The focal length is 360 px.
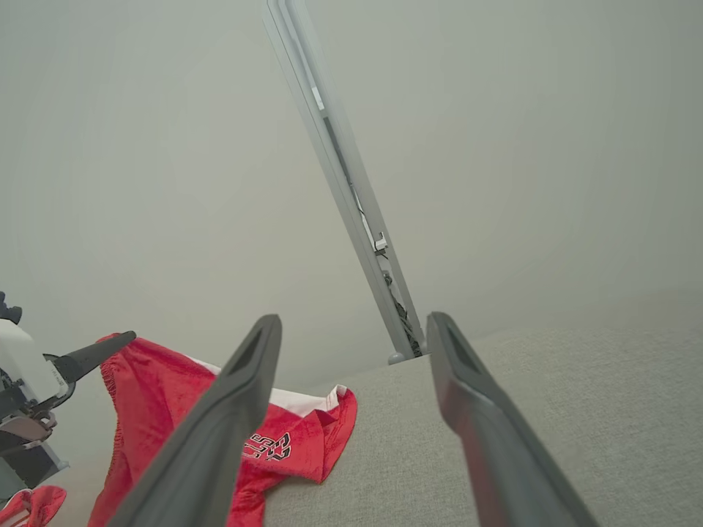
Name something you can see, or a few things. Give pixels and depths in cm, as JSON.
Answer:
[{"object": "garment", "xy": [291, 440], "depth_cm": 36.3}]

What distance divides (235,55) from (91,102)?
0.917ft

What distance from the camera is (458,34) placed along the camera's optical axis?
0.585 metres

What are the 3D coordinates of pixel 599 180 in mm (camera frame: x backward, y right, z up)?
(-619, 427, 143)

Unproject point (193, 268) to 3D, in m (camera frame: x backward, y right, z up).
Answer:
(-0.731, -0.321, -0.009)

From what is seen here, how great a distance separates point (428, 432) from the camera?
31.7cm

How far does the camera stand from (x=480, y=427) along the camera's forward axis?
0.070 meters

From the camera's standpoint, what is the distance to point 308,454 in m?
0.332

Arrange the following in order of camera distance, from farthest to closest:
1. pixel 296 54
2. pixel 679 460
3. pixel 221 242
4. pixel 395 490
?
pixel 221 242
pixel 296 54
pixel 395 490
pixel 679 460

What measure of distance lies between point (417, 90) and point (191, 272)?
1.815 feet

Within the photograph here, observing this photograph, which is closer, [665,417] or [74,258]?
[665,417]

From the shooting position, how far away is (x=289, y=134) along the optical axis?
0.650m

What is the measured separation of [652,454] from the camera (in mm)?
222

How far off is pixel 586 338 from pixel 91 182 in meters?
0.832

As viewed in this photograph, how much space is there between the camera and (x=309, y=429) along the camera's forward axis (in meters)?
0.363

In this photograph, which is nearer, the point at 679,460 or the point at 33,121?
the point at 679,460

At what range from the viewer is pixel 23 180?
680 millimetres

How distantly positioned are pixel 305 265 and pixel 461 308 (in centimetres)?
31.8
